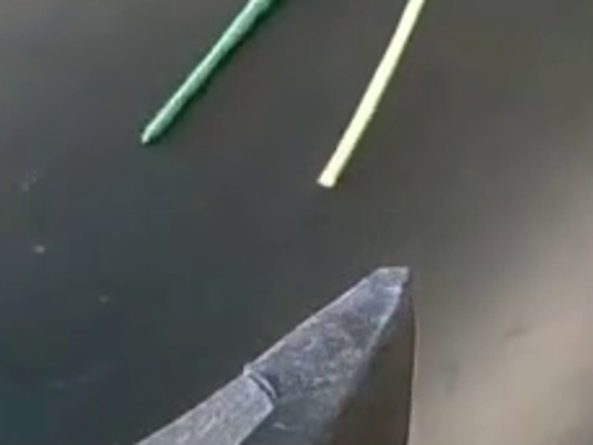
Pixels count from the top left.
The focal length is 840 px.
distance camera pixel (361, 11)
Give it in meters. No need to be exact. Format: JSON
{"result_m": 0.32}
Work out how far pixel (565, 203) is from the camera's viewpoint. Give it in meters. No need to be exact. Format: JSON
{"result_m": 0.29}
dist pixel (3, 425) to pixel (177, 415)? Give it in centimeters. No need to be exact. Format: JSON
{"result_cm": 4}
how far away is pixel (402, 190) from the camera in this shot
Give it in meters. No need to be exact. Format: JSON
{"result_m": 0.29}
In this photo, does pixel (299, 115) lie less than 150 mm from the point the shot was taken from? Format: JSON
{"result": false}
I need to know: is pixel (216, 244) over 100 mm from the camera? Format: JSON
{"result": true}
